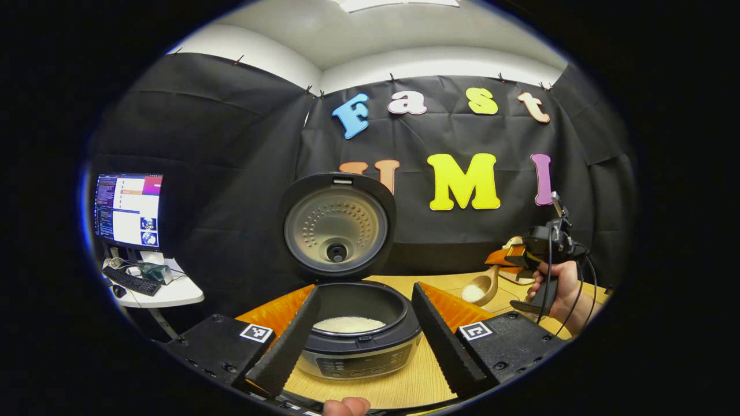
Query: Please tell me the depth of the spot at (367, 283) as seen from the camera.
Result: Approximately 35.7 centimetres.
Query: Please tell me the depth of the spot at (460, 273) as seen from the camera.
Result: Approximately 73.8 centimetres.
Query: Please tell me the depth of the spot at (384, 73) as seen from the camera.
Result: Approximately 96.9 centimetres.
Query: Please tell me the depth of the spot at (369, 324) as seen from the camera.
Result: Approximately 31.5 centimetres.
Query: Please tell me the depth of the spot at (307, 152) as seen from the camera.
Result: Approximately 99.2 centimetres.
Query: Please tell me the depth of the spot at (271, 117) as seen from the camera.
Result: Approximately 83.0 centimetres.
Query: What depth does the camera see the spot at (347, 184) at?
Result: Approximately 28.6 centimetres.
